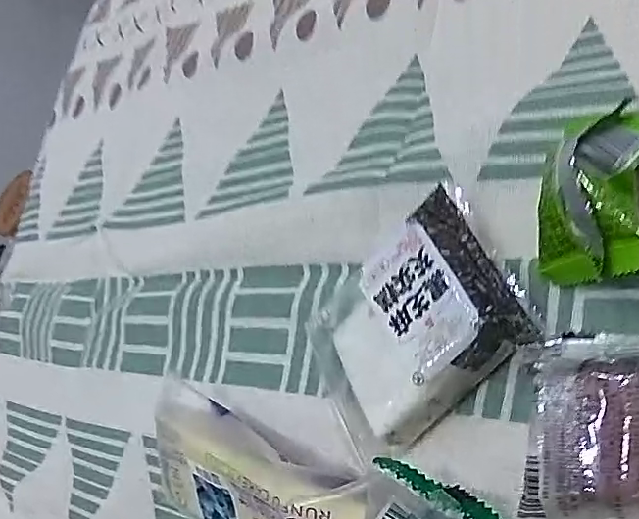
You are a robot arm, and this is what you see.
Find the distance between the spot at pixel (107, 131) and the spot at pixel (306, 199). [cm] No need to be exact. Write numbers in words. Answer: Twenty-two centimetres.
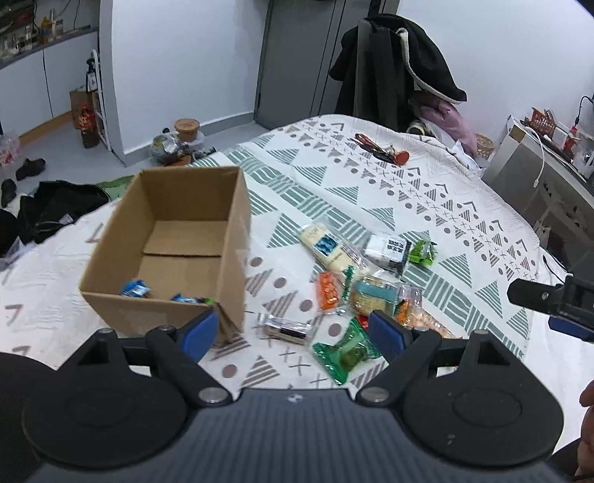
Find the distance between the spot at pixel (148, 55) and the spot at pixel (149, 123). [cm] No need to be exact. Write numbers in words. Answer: Thirty-seven centimetres.
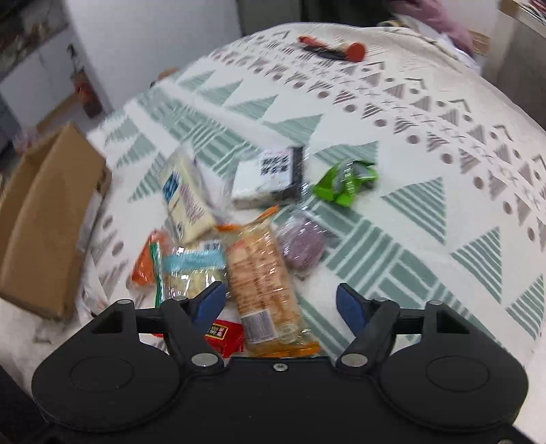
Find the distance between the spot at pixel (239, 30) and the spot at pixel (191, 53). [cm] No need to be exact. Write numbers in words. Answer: Thirty-six centimetres.
